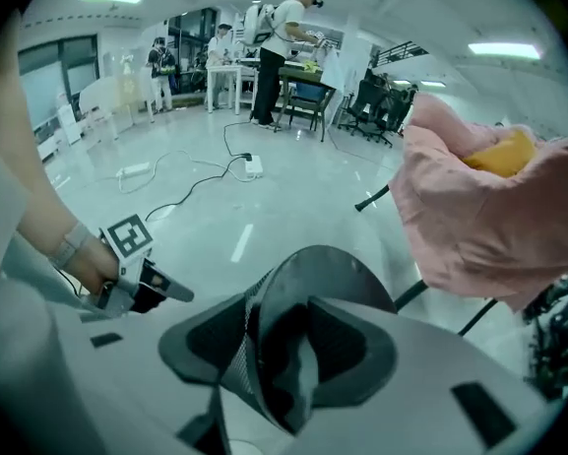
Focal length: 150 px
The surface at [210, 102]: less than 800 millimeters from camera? no
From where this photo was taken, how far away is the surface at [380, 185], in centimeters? 106.5 centimeters
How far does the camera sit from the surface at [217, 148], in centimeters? 98.5 centimeters
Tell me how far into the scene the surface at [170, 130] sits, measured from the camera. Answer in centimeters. 122.5 centimeters
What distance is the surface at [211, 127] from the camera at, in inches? 53.1 inches
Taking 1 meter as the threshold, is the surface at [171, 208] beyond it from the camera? no
